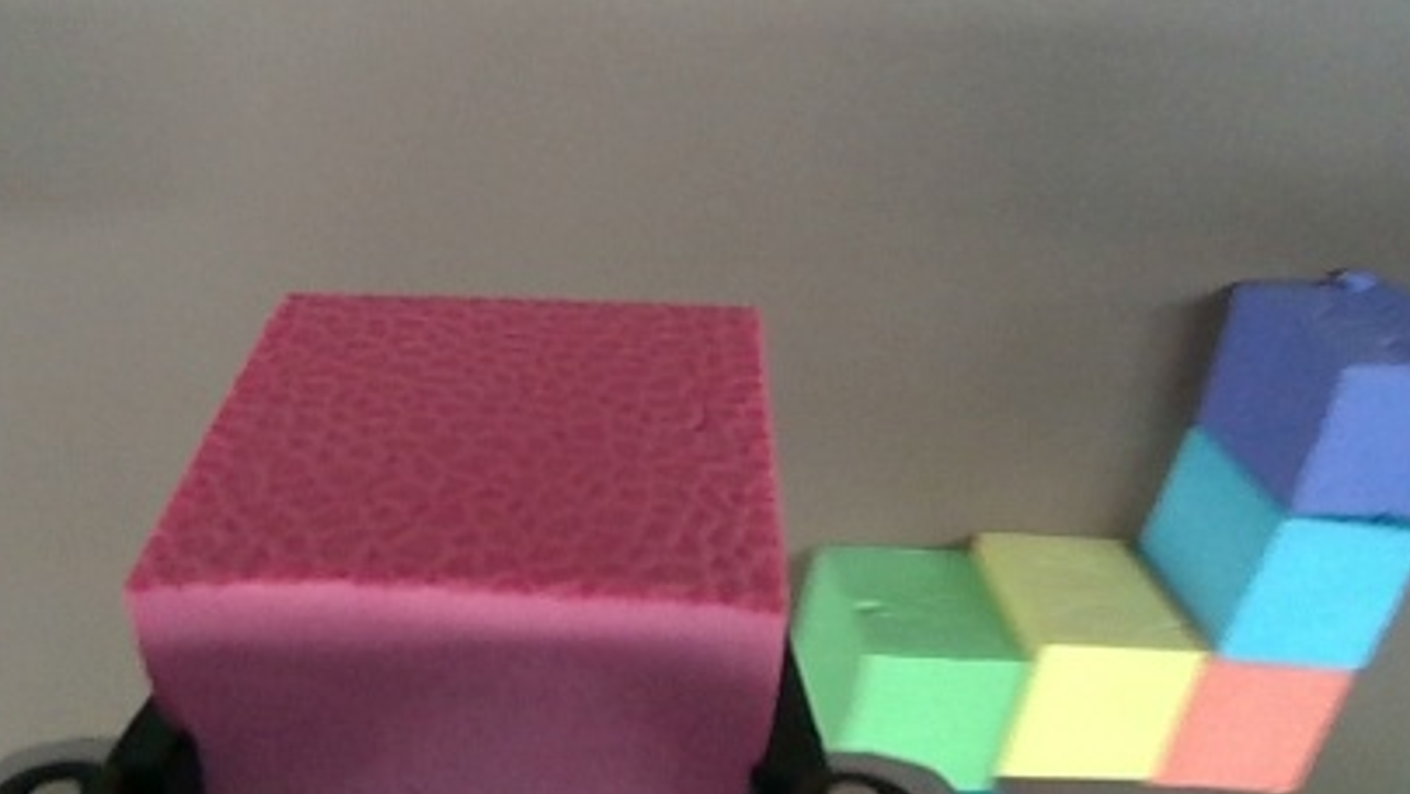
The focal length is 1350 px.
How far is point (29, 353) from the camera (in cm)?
44.0
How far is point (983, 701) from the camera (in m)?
0.467
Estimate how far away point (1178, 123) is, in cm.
45.2
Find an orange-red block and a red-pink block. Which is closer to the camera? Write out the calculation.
Orange-red block: at (1251, 733), depth ≈ 48.6 cm
Red-pink block: at (454, 593), depth ≈ 11.6 cm
Depths: 11.6 < 48.6
Closer: red-pink block
